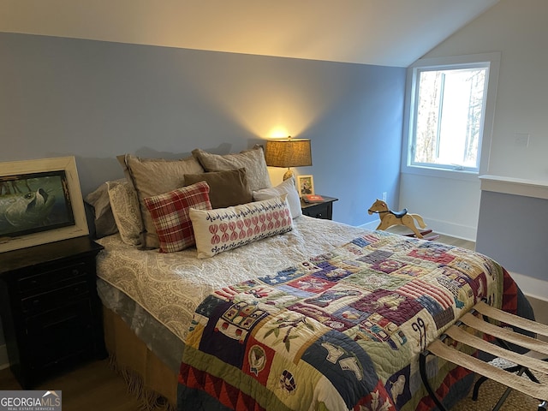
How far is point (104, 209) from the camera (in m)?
2.58
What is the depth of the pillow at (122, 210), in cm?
247.9
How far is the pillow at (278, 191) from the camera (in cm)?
299.8
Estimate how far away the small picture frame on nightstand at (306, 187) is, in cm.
389.8
